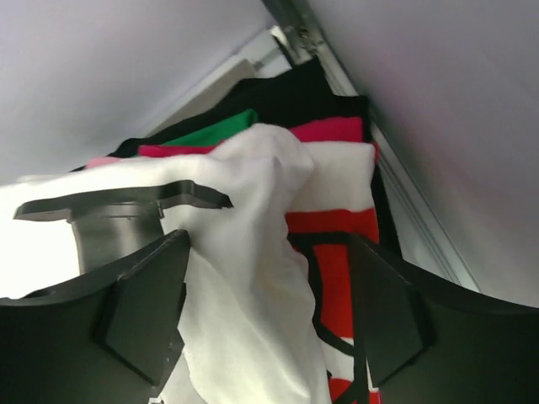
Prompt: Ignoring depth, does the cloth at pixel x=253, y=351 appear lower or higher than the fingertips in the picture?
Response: The cloth at pixel x=253, y=351 is lower in the picture.

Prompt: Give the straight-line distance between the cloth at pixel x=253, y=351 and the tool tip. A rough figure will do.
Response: Distance is 5 centimetres.

